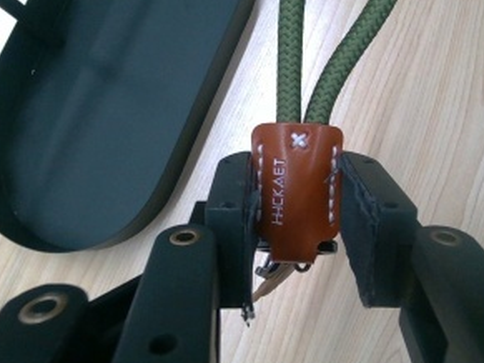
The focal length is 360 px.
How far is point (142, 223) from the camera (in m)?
0.257
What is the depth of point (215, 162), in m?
0.267
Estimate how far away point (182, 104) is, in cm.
27.6
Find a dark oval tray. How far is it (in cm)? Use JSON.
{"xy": [90, 112], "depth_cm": 28.5}
